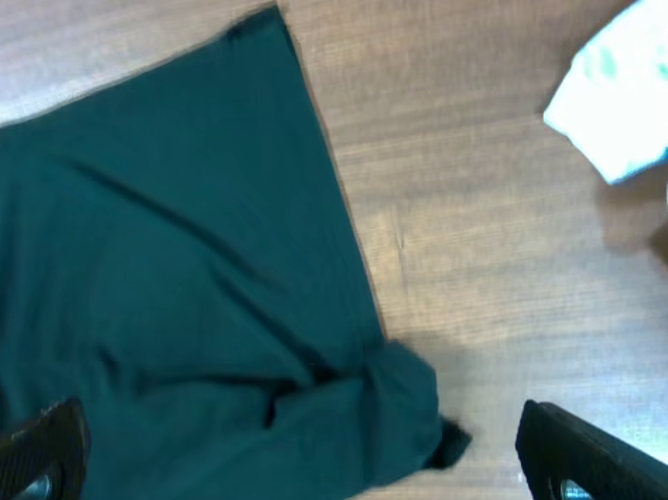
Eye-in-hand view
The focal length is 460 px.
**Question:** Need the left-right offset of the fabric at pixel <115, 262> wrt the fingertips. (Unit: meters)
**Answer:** Maybe 0.152 meters to the left.

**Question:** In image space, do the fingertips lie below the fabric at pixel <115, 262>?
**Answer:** Yes.

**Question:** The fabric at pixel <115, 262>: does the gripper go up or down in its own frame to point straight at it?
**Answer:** You'd move down.

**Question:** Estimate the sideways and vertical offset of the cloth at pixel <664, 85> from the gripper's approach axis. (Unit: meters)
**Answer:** The gripper should go 0.185 meters to the right and 0.052 meters up.

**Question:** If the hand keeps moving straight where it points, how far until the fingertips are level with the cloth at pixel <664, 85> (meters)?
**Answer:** 0.185 meters forward.

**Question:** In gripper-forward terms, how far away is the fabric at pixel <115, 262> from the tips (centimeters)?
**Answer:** Around 24.0 centimeters to go.

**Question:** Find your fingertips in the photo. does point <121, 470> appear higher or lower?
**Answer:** Point <121, 470> is lower in the photo.

